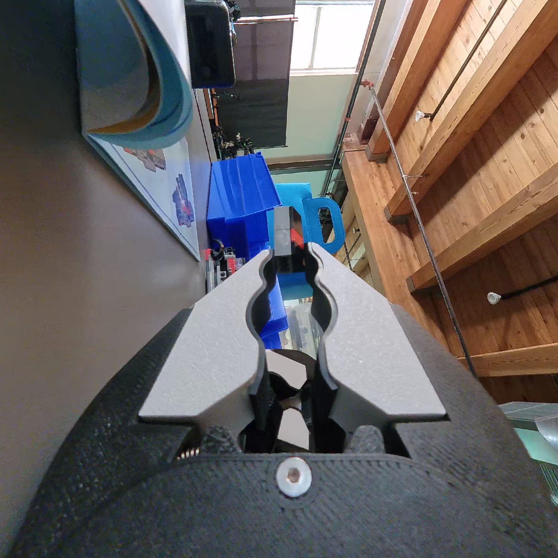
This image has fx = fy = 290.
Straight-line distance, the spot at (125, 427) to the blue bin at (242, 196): 40 centimeters.
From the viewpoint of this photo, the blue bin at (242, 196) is 43 centimeters away.
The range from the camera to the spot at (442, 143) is 315 centimeters.
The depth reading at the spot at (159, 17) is 7 centimeters.
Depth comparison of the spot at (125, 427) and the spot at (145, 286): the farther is the spot at (145, 286).
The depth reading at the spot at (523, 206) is 229 centimeters.
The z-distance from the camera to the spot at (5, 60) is 7 centimeters.
